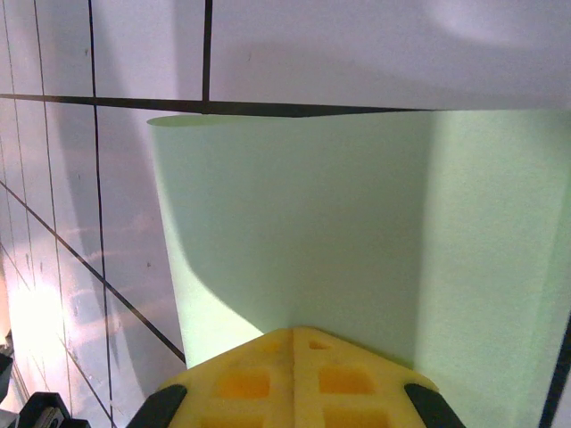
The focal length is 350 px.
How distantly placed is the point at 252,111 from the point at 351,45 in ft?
0.11

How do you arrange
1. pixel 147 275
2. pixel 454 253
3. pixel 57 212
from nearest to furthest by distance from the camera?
pixel 454 253
pixel 147 275
pixel 57 212

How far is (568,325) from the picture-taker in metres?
0.05

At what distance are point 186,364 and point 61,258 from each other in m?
0.18

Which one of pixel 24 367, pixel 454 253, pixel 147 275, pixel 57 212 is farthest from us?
pixel 24 367

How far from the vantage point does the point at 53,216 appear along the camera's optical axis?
0.27 metres

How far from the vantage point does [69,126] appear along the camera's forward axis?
0.693 ft

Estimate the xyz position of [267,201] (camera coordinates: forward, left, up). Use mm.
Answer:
(90, 5, 4)

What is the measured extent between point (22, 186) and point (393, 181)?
38.2cm

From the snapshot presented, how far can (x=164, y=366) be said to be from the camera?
16.0 centimetres

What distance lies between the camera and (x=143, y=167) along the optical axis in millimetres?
148

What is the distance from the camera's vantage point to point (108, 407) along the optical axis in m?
0.23

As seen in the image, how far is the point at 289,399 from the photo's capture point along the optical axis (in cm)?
5.9

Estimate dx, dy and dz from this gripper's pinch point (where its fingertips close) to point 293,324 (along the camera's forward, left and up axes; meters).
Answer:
(0.000, 0.000, 0.006)

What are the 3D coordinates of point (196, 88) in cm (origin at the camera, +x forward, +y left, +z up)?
(11.4, 2.9, 4.2)

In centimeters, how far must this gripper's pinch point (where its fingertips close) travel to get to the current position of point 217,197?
4.7

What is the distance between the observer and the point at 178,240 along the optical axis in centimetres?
12.5

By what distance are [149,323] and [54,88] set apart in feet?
0.55

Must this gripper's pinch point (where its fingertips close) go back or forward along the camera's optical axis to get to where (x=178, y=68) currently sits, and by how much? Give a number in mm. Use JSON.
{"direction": "forward", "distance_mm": 26}

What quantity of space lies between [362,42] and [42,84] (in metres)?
0.26

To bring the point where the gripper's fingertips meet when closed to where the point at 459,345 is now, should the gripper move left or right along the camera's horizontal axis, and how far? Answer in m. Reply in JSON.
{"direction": "right", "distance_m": 0.030}

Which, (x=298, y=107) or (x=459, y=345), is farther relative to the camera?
(x=298, y=107)

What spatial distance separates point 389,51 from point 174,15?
0.275ft

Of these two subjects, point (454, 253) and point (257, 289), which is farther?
point (257, 289)

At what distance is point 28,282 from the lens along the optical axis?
1.259ft

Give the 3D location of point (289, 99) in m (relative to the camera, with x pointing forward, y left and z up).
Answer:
(0.087, -0.001, 0.029)
